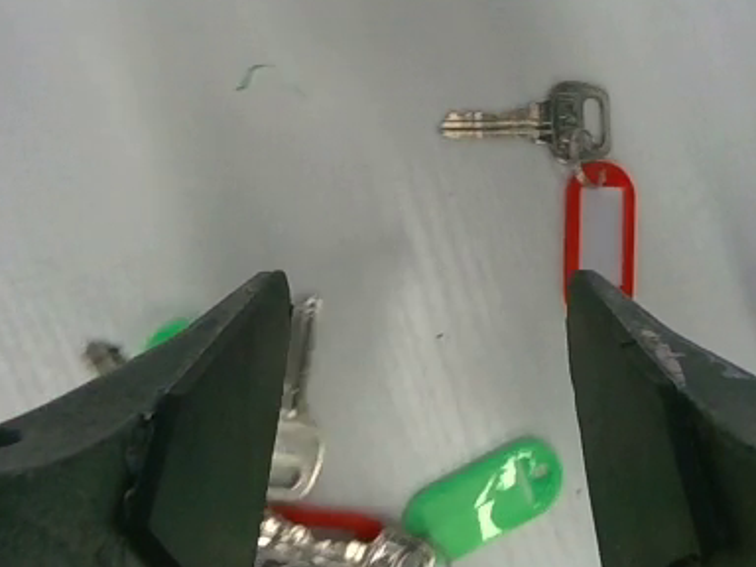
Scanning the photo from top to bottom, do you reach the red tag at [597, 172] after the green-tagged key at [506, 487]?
no
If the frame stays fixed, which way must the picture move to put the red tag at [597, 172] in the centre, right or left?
left
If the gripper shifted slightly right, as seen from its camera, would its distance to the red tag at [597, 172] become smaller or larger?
smaller
